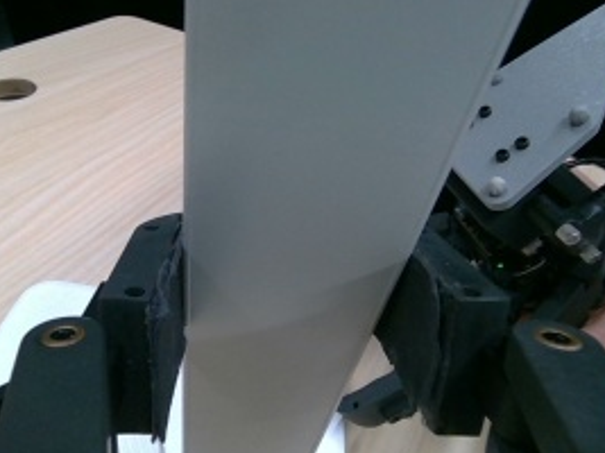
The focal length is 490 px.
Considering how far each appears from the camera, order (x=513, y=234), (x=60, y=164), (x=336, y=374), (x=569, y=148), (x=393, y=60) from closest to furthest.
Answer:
1. (x=393, y=60)
2. (x=336, y=374)
3. (x=569, y=148)
4. (x=513, y=234)
5. (x=60, y=164)

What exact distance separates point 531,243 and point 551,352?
0.144m

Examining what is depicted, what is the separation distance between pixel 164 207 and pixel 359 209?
0.916 ft

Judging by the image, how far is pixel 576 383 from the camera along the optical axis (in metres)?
0.064

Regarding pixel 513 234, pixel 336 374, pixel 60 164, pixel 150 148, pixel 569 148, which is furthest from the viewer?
pixel 150 148

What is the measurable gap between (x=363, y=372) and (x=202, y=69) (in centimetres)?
22.4

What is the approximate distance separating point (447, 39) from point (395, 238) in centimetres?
3.3

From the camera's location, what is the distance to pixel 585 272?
0.653 ft

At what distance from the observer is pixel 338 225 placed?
0.084 metres

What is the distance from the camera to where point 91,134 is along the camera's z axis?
0.397m

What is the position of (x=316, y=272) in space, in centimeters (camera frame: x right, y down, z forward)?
(0.2, 0.8, 9.1)

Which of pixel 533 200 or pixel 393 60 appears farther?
pixel 533 200

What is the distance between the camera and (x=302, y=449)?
154 millimetres

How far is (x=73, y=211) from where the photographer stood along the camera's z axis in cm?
31.9

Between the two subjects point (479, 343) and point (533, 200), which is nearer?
point (479, 343)

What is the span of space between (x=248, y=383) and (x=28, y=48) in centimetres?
54.2

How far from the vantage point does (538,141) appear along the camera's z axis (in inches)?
7.34

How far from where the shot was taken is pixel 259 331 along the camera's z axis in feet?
0.335

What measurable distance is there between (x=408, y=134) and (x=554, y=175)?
14.9 centimetres

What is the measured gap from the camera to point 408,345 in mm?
92

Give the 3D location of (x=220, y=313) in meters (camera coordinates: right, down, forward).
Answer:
(-0.017, 0.018, 0.098)

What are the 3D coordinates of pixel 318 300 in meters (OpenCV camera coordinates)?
(0.003, 0.014, 0.095)

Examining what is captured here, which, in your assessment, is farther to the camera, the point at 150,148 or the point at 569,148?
the point at 150,148
